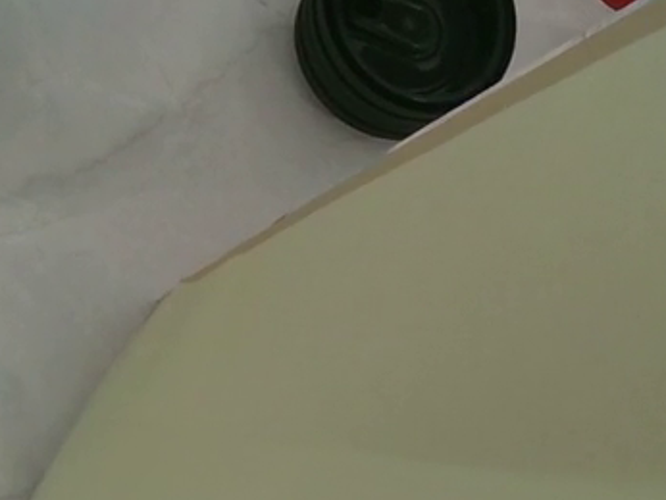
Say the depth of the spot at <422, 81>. approximately 33.4 centimeters
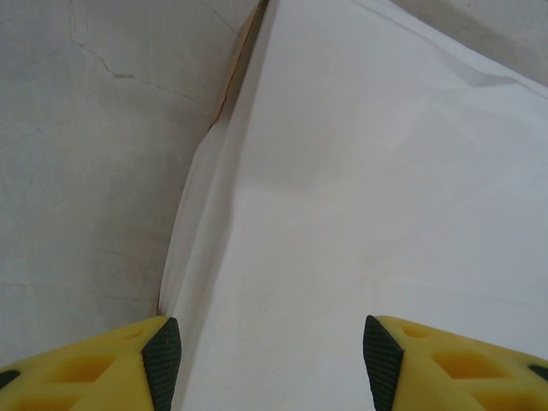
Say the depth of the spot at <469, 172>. approximately 15.3 centimeters
